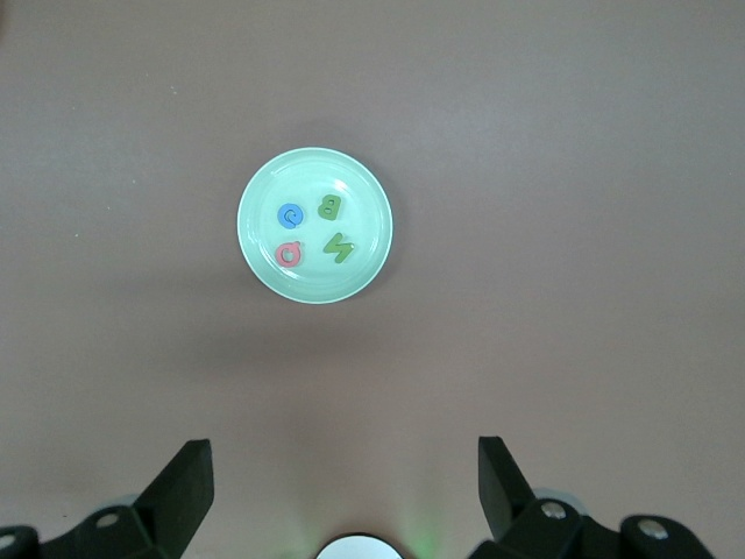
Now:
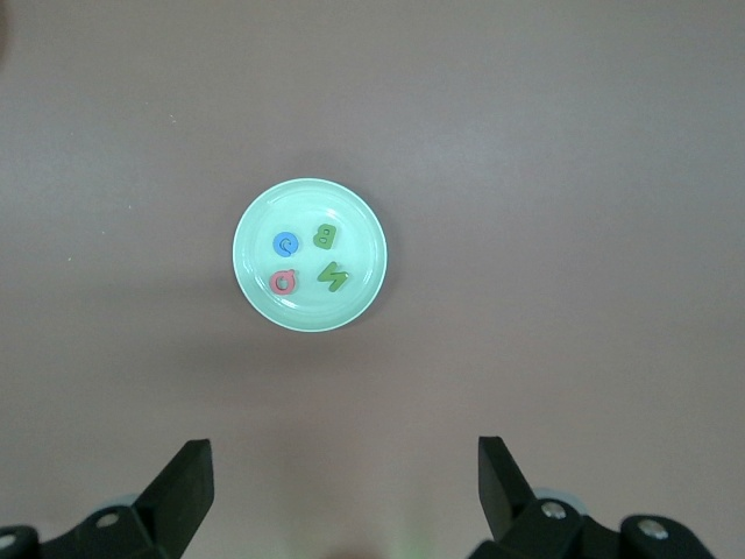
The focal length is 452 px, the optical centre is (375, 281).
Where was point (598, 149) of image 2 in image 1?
[610, 111]
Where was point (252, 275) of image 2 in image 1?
[257, 247]
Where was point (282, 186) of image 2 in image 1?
[285, 156]
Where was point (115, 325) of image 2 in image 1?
[124, 300]
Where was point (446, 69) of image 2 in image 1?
[451, 30]
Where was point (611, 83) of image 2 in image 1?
[624, 40]
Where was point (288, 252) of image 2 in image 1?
[292, 223]
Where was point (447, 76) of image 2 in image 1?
[452, 38]
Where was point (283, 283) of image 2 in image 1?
[289, 255]
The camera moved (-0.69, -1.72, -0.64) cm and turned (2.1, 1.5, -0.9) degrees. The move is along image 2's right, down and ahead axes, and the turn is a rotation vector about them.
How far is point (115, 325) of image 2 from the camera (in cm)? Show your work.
Same point in image 1: (124, 300)
Lens distortion: small
Corrected for the turn = (124, 300) rotated by (-2.1, -1.5, 0.9) degrees = (107, 313)
Parallax in y = 313 − 325 = -12 px
Pixels from centre = 313 − 281 = 32 px
Depth = (focal length × move down − pixels from centre × move ahead) ÷ parallax = (452 × (-1.72) − 32 × (-0.64)) ÷ (-12) = (-777.44 − (-20.48)) ÷ (-12) = -756.96 ÷ (-12) = 63.1 cm
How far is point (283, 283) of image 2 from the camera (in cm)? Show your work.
Same point in image 1: (289, 255)
Lens distortion: small
Corrected for the turn = (289, 255) rotated by (-2.1, -1.5, 0.9) degrees = (277, 270)
Parallax in y = 270 − 283 = -13 px
Pixels from centre = 270 − 281 = -11 px
Depth = (focal length × move down − pixels from centre × move ahead) ÷ parallax = (452 × (-1.72) − (-11) × (-0.64)) ÷ (-13) = (-777.44 − 7.04) ÷ (-13) = -784.48 ÷ (-13) = 60.3 cm
